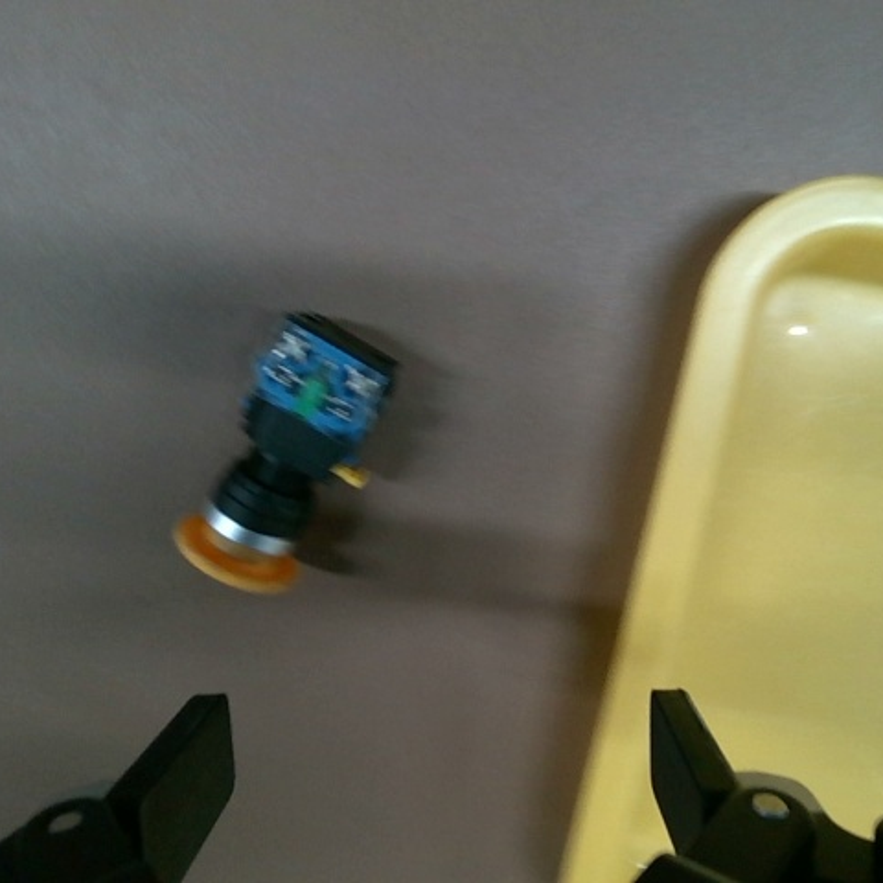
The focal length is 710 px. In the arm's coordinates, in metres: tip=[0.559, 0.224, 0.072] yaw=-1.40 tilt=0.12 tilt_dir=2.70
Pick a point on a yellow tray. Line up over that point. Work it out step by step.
Yellow tray: at (854, 587)
Going straight down, the gripper lands at: (468, 577)
Error right in the picture ≈ 0.126 m
Error up in the picture ≈ -0.004 m
Picture right, in the arm's axes = (cos(yaw), sin(yaw)) = (cos(-1.40), sin(-1.40)) = (0.170, -0.985)
Picture up, in the arm's axes = (-sin(yaw), cos(yaw)) = (0.985, 0.170)
Move = error right × picture right + error up × picture up = 0.126 × (0.170, -0.985) + (-0.004) × (0.985, 0.170) = (0.017, -0.125) m
Target = tip + move = (0.559, 0.224) + (0.017, -0.125) = (0.576, 0.099) m
Length of the move = √(0.017² + (-0.125)²) = 0.126 m
Lined up to begin with (within 0.02 m)? 0.126 ≥ 0.02, so no
